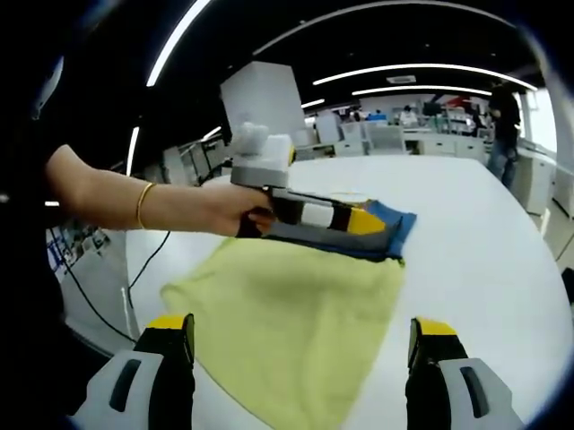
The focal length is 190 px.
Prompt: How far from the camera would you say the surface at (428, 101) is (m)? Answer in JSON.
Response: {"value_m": 3.832}

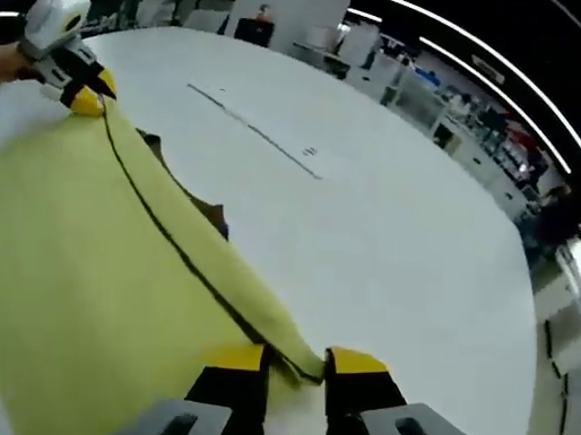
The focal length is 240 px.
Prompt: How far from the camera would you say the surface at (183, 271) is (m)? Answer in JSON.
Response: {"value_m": 0.125}

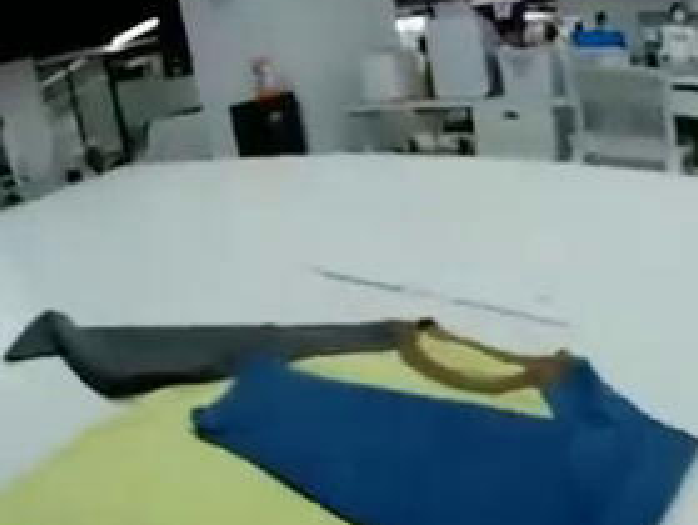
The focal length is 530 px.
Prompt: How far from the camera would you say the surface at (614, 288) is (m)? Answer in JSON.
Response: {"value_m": 0.460}

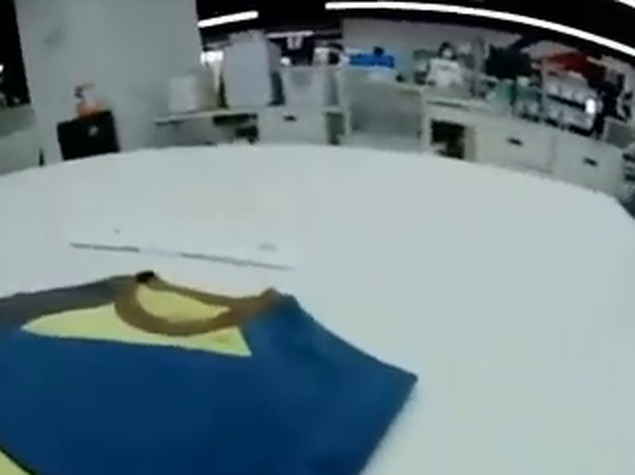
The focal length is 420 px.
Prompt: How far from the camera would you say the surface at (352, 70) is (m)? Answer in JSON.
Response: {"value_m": 2.218}

